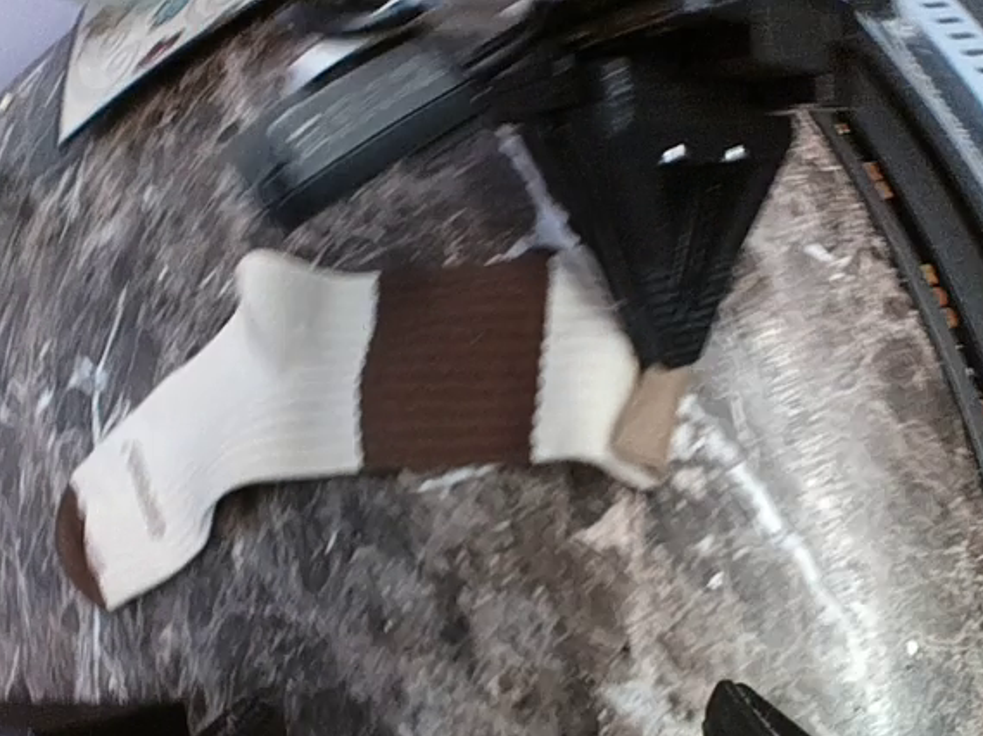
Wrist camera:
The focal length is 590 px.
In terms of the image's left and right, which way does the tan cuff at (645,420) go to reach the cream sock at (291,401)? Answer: Left
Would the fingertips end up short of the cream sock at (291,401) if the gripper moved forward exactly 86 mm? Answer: Yes
